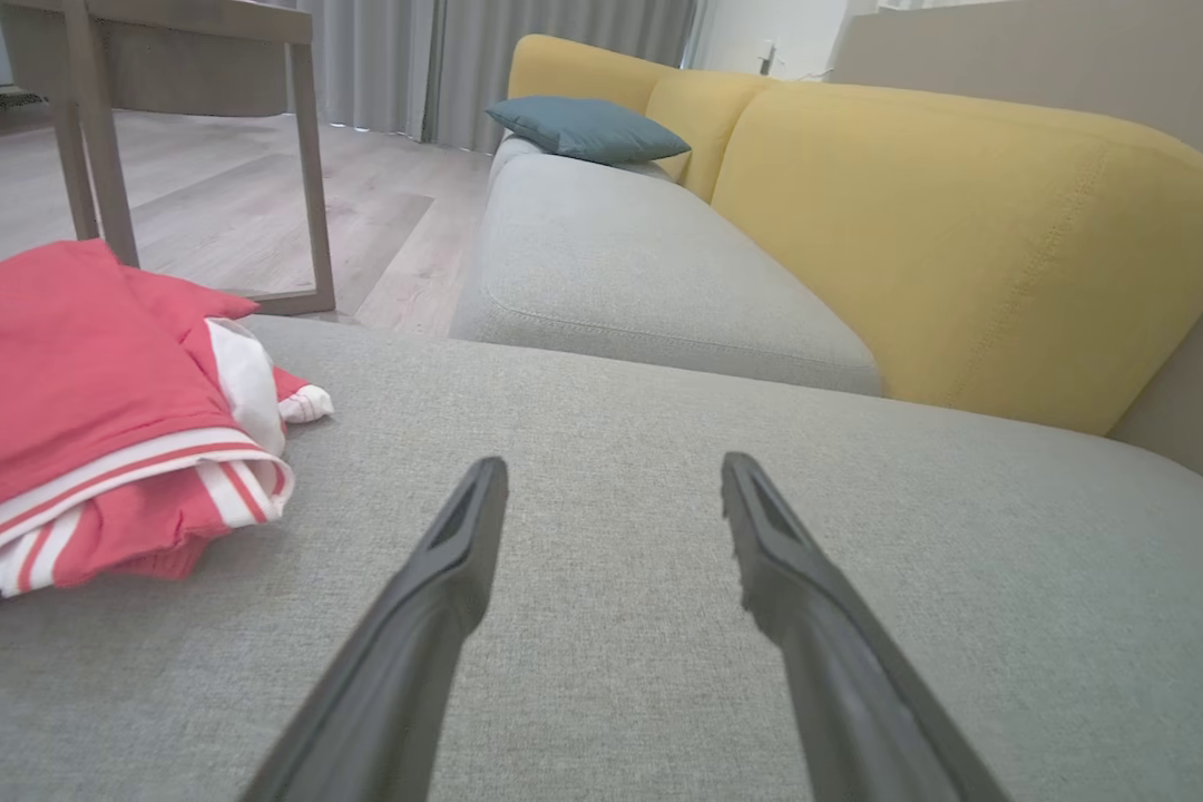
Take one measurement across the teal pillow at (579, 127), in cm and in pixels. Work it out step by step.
Actual span: about 65.1 cm
Endpoints: (488, 108), (689, 150)
Span in the image = sqrt((689 - 488)^2 + (150 - 108)^2) = 205 px
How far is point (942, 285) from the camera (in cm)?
70.0
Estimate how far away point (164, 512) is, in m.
0.194
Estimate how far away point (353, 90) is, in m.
3.154
